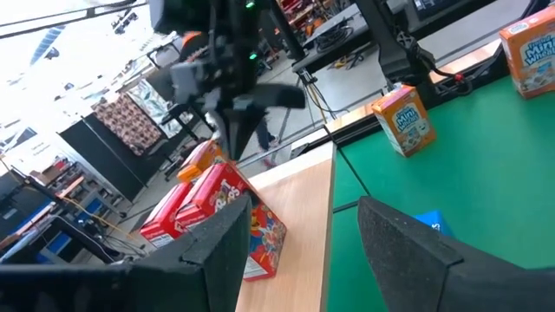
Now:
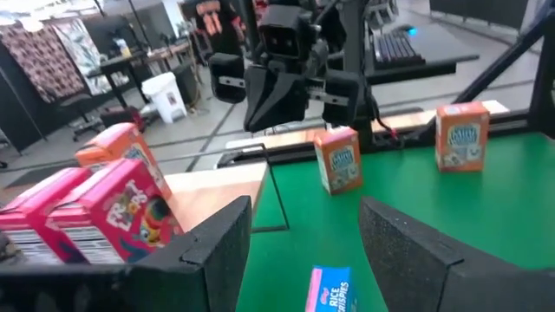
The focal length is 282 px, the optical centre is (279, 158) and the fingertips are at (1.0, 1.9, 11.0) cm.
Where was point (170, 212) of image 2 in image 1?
[260, 201]
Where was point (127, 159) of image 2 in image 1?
[216, 165]
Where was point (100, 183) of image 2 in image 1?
[202, 186]
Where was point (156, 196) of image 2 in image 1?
[246, 189]
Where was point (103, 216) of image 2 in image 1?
[212, 209]
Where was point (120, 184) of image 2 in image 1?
[217, 183]
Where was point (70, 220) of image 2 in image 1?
[190, 218]
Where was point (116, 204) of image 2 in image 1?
[218, 200]
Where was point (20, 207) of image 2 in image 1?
[155, 218]
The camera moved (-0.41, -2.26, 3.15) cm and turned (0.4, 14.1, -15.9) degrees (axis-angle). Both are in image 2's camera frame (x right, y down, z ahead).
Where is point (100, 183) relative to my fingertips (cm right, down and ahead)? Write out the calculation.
Match in image 1: (202, 186)
Lens distortion: small
With the camera's turn undone = (202, 186) rotated by (-0.4, -14.1, 15.9) degrees = (115, 156)
Shift in y = 156 − 183 = -27 px
Pixels from centre = 156 − 158 = -2 px
Depth = (focal length × move down − pixels from centre × move ahead) ÷ shift = (282 × (-2.26) − (-2) × 3.15) ÷ (-27) = (-637.32 − (-6.3)) ÷ (-27) = -631.02 ÷ (-27) = 23.4 cm
Right of the camera ≈ -15.1 cm
Down from the camera ≈ 2.1 cm
Offset = (right, down, depth) − fingertips = (-15.1, 2.1, 23.4) − (1.0, 1.9, 11.0) = (-16.1, 0.2, 12.4) cm
If I closed now, would that point be between the fingertips? no
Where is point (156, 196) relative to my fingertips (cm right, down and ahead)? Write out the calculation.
Match in image 1: (246, 189)
Lens distortion: small
With the camera's turn undone = (246, 189) rotated by (-0.4, -14.1, 15.9) degrees = (165, 172)
Shift in y = 172 − 196 = -24 px
Pixels from centre = 172 − 158 = 14 px
Depth = (focal length × move down − pixels from centre × move ahead) ÷ shift = (282 × (-2.26) − 14 × 3.15) ÷ (-24) = (-637.32 − 44.1) ÷ (-24) = -681.42 ÷ (-24) = 28.4 cm
Right of the camera = (x − centre x) × depth ÷ focal length = (156 − 279) × 28.4 ÷ 282 = -12.4 cm
Down from the camera = (y − centre y) × depth ÷ focal length = (196 − 158) × 28.4 ÷ 282 = 3.8 cm
Offset = (right, down, depth) − fingertips = (-12.4, 3.8, 28.4) − (1.0, 1.9, 11.0) = (-13.4, 1.9, 17.4) cm
If I closed now, would that point be between the fingertips? no
